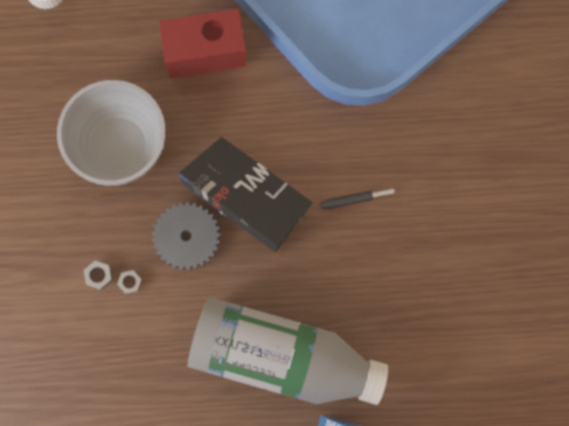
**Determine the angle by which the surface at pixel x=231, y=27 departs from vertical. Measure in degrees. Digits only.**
90

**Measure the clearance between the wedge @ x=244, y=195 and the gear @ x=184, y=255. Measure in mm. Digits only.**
5

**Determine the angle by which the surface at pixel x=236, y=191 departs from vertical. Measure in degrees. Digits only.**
51

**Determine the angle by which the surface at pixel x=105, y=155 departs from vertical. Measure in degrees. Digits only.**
90

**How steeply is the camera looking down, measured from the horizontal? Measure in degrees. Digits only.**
79

